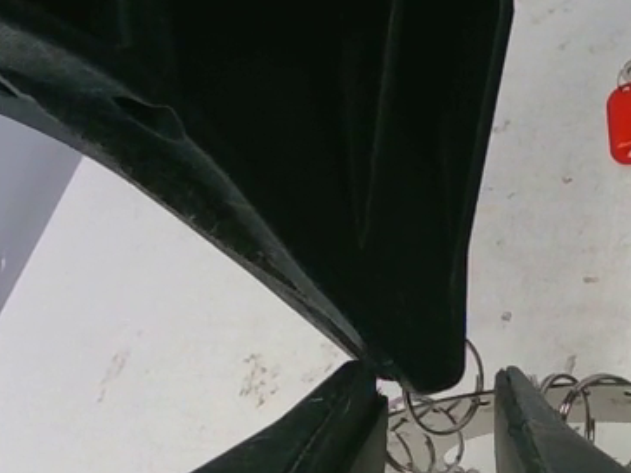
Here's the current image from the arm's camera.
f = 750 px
For my depth test, please say which of the spot at pixel x=349, y=331 and the spot at pixel x=96, y=184 is the farther object. The spot at pixel x=96, y=184
I'd like the distance from the camera to the spot at pixel x=136, y=18. Give it in mm. 98 mm
Between the spot at pixel x=11, y=309 and the spot at pixel x=136, y=18, how far is it in mm? 637 mm
Estimate depth: the spot at pixel x=557, y=340. Give it in mm. 316 mm
the depth at the spot at pixel x=11, y=309 in mm? 685 mm
Could you work out the distance between the spot at pixel x=557, y=340 and the spot at pixel x=349, y=331 in mm? 208 mm
